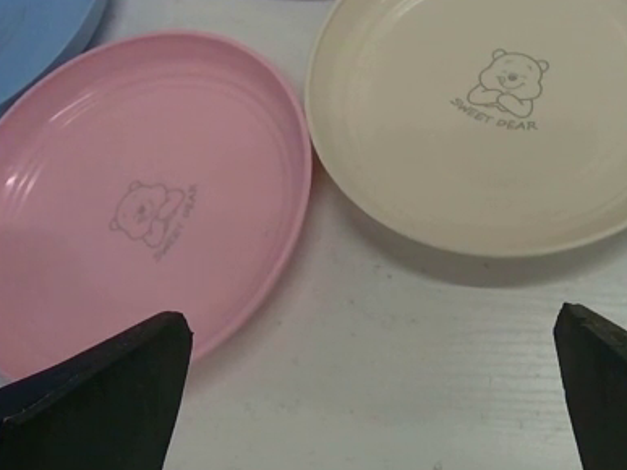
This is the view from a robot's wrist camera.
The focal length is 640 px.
How far would my fingertips travel in a straight line to get to the pink plate at (132,211)?
23.8 centimeters
Please say if the cream plate at (520,73) is on the left or right of the tool.
right
Is the cream plate at (520,73) beyond where the jaws end up after a 40 centimeters advance along their pointing direction?
no
